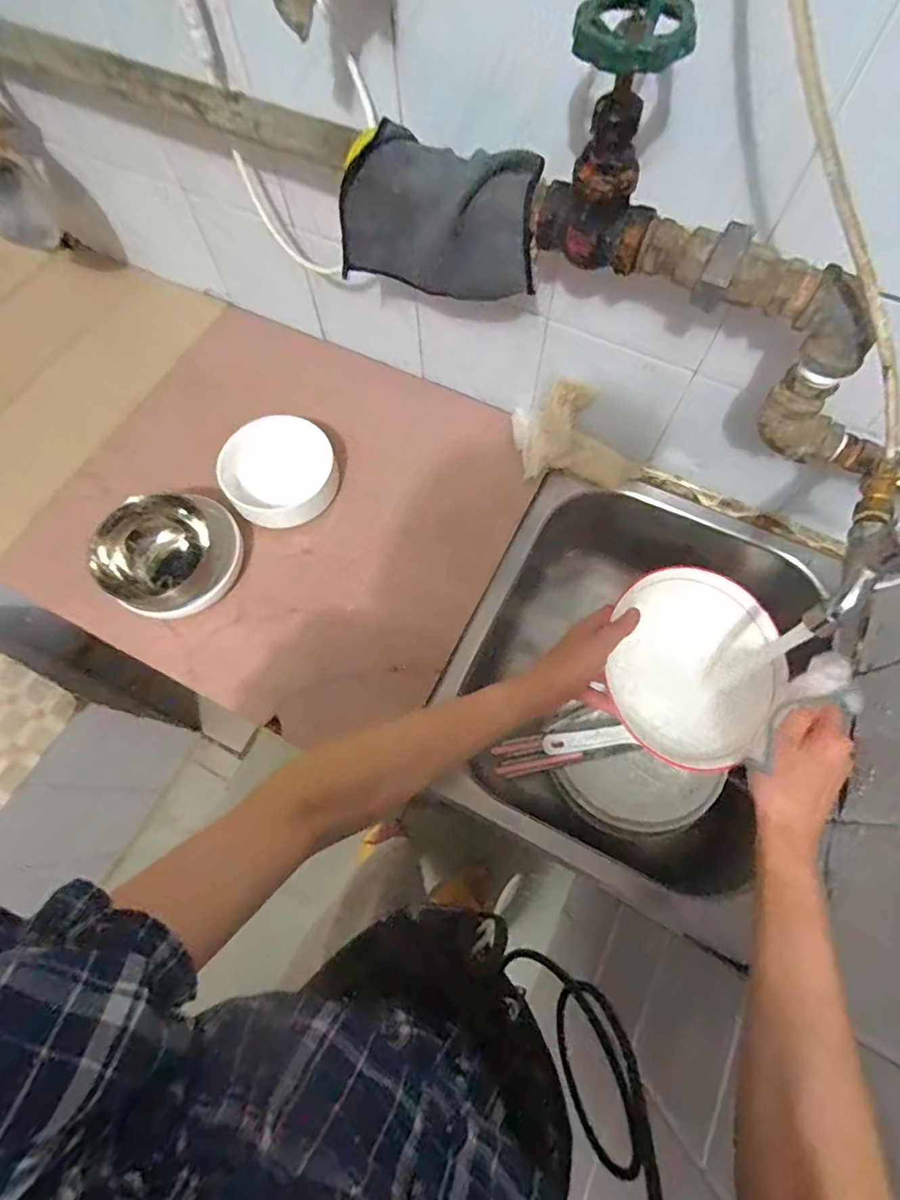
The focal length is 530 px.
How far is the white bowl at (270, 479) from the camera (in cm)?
60.2
